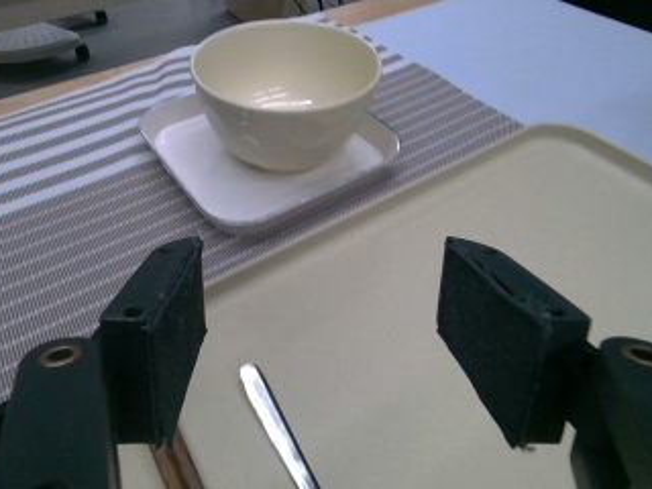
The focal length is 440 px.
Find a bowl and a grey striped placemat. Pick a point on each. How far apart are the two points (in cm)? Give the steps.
Bowl: at (288, 72), depth ~ 32.9 cm
Grey striped placemat: at (17, 208), depth ~ 28.7 cm
Offset across the image ~ 20.6 cm
Depth offset = 32.9 - 28.7 = 4.2 cm
Total distance = sqrt(offset across the image**2 + depth offset**2) = sqrt(20.6**2 + 4.2**2) = 21.0 cm
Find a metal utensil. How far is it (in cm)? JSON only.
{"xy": [259, 396], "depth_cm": 20.1}
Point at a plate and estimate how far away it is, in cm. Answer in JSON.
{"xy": [245, 198], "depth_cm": 29.0}
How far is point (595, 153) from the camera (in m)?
0.32
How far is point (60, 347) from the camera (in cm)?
7.0
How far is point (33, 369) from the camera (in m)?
0.07
